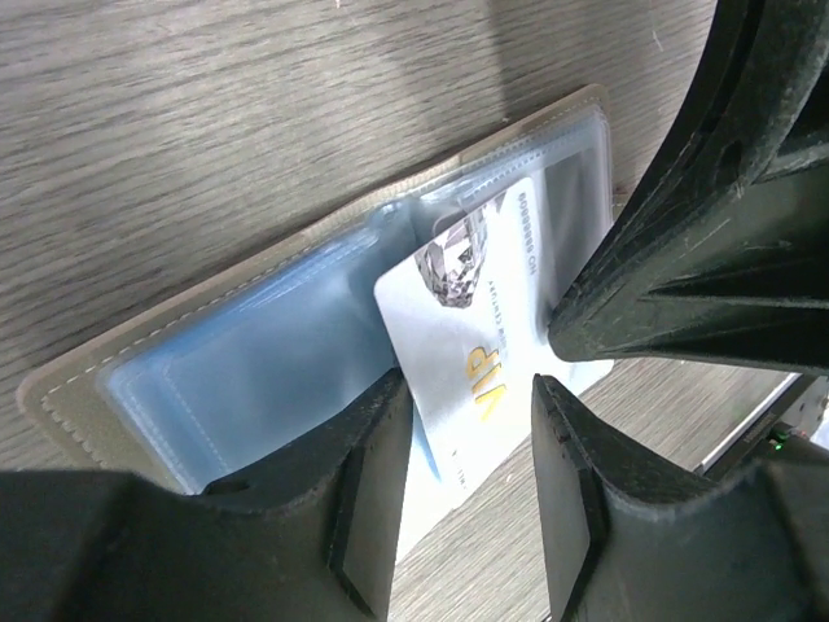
**Is the target, the card holder at (209, 381), left or right of where the fingers are?**
Left!

